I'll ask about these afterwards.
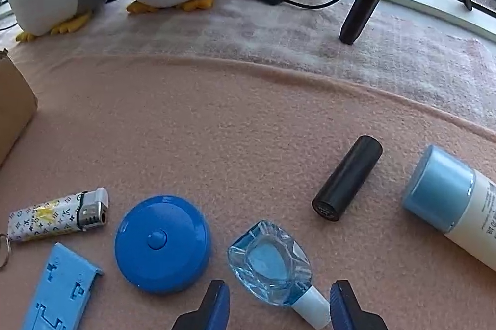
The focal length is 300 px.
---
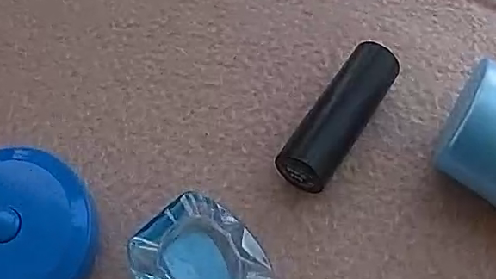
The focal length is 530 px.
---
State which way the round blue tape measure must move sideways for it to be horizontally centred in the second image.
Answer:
right
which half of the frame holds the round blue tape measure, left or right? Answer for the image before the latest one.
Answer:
left
